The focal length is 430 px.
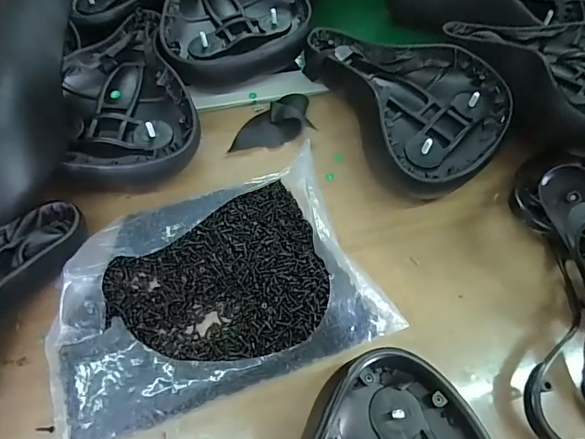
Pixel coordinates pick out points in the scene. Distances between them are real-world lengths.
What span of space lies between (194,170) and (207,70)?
11.7 centimetres

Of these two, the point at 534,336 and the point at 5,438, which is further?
the point at 534,336

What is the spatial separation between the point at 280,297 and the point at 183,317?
0.300ft

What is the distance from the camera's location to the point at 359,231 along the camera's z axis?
456 mm

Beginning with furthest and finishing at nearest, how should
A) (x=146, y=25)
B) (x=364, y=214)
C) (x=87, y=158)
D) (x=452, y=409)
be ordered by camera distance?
(x=146, y=25) → (x=364, y=214) → (x=87, y=158) → (x=452, y=409)

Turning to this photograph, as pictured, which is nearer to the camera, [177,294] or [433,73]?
[177,294]

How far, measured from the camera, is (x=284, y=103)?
1.639 feet

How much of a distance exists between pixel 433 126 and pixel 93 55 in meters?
0.372

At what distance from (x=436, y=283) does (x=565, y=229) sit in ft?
0.396

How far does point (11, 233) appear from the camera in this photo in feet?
1.223

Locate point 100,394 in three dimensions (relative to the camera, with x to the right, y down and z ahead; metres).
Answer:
(-0.157, 0.142, 0.347)

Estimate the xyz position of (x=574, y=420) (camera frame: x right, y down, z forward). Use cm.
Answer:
(24.7, 17.6, 37.7)

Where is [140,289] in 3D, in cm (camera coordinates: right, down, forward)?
(-14.4, 6.6, 40.2)

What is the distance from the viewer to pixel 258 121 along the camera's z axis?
0.503m

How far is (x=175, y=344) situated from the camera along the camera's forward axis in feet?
1.261

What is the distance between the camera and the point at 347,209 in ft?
1.526

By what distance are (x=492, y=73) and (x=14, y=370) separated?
21.90 inches

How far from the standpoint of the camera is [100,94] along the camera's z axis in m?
0.448

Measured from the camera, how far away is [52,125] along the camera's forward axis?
0.390 metres

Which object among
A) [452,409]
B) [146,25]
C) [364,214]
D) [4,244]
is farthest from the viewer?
[146,25]

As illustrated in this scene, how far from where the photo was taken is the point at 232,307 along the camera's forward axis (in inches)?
15.70

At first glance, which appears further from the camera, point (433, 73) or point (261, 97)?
point (261, 97)

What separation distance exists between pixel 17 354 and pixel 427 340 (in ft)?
1.207
